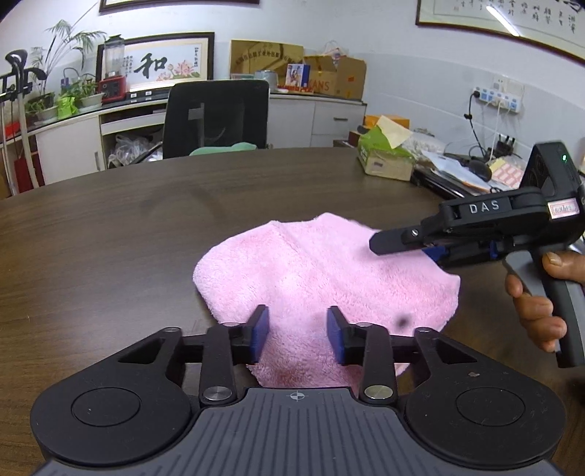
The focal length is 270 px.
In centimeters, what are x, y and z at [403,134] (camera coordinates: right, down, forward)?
(20.8, -22.7, 48.4)

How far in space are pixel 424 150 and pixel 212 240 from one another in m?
0.518

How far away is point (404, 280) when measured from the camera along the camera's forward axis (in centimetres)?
18.9

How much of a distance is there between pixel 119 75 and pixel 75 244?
165.4 cm

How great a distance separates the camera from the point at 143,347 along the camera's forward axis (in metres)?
0.079

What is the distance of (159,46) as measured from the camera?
1314 millimetres

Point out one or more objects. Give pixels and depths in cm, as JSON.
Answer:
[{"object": "pink towel", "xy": [322, 278], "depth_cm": 18.5}]

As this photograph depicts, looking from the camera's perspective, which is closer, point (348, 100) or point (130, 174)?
point (130, 174)

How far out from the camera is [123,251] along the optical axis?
24.7 cm

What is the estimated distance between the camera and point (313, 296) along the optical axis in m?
0.171

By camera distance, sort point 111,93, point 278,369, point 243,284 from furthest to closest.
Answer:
point 111,93 → point 243,284 → point 278,369

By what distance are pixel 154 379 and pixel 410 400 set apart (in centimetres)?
6.9

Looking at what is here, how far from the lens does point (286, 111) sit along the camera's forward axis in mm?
1515

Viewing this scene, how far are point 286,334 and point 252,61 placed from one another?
2125 millimetres

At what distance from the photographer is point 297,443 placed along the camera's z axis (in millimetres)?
48

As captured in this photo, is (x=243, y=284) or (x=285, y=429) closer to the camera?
(x=285, y=429)

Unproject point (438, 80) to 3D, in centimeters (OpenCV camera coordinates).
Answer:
(75.8, -91.3, 113.9)

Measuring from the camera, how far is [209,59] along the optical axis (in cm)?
153.1
